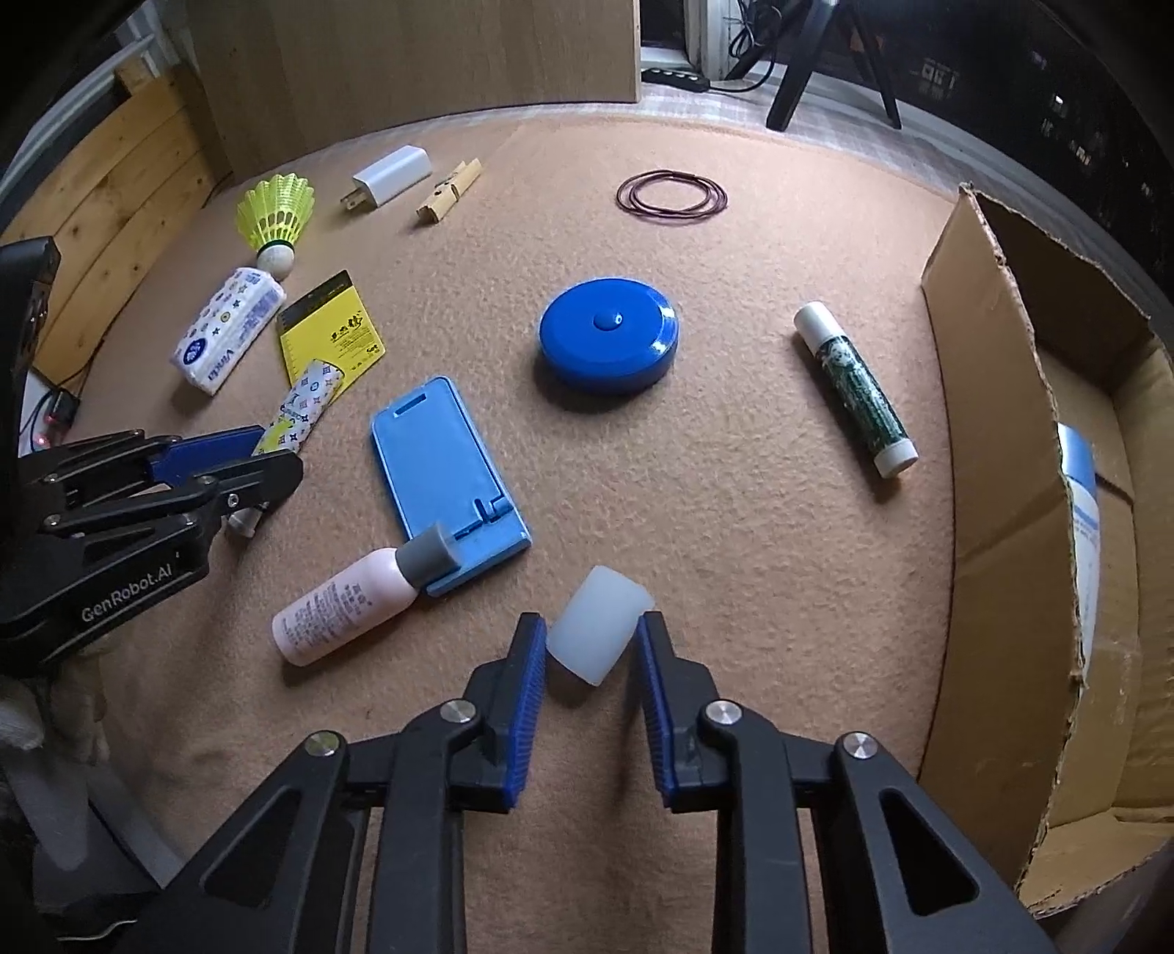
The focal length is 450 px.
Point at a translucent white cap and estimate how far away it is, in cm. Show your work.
Pixel: (593, 630)
Endpoints: (567, 668), (628, 579)
Span in the image = √((628 - 567)² + (668 - 579)²) = 108 px
True span ≈ 2.9 cm
Depth = focal length × true span / span in the image = 450 × 2.9 / 108 = 12.1 cm
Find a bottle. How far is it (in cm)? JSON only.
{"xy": [381, 584], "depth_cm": 12.2}
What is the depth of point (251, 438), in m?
0.16
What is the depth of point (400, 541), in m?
0.15
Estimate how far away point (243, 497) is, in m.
0.13
